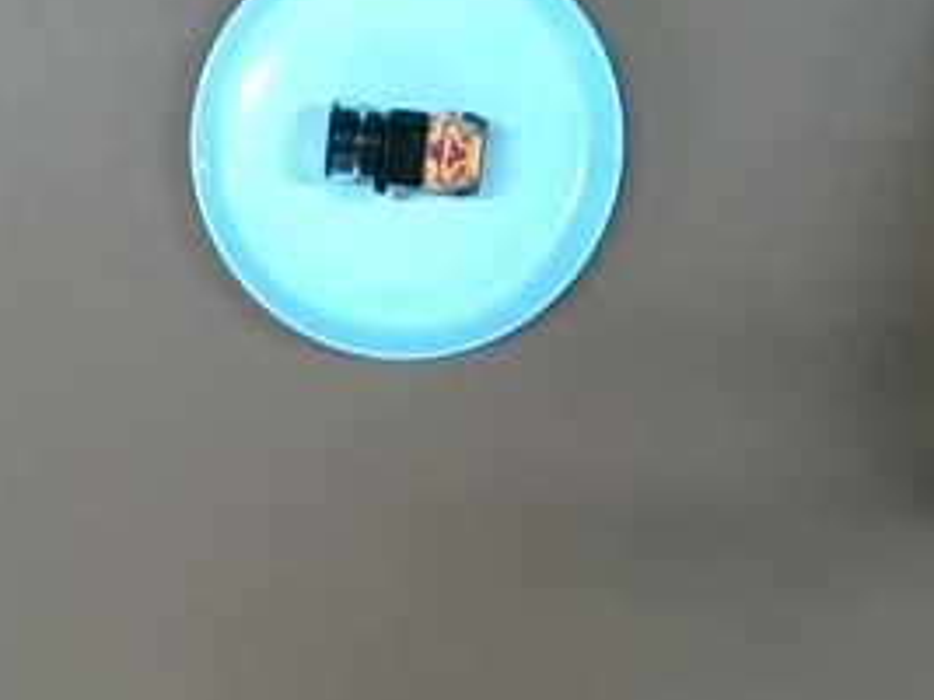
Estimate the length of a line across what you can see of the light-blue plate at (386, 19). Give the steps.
Physical span ≈ 18.4 cm
Edge pixels: (194, 141), (620, 141)
Apparent span = 620 - 194 = 426 px
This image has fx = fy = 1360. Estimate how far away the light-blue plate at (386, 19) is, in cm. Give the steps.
Depth = focal length × physical span / apparent span = 1360 × 18.4 / 426 = 58.7 cm
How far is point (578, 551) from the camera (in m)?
0.623
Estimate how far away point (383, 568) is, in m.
0.628
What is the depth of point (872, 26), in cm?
58.5
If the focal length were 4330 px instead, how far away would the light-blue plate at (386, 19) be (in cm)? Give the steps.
Depth = focal length × physical span / apparent span = 4330 × 18.4 / 426 = 187.0 cm
